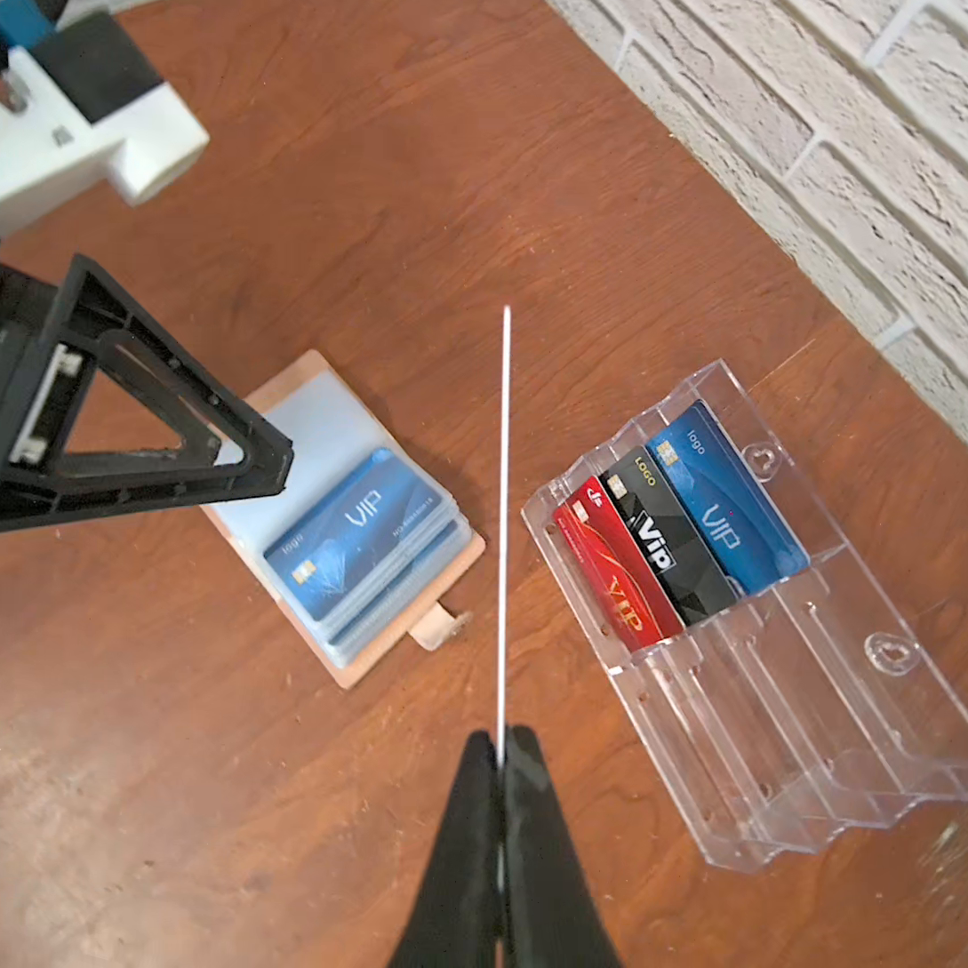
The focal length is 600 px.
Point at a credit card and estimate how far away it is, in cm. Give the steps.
Pixel: (750, 540)
Endpoints: (694, 522), (756, 481)
Size in the image = √((756 − 694)² + (522 − 481)²) = 74 px
True size ≈ 3.6 cm
Distance = focal length × true size ÷ size in the image = 600 × 3.6 ÷ 74 = 29.2 cm
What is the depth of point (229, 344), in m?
0.38
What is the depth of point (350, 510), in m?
0.33
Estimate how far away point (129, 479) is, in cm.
16.4
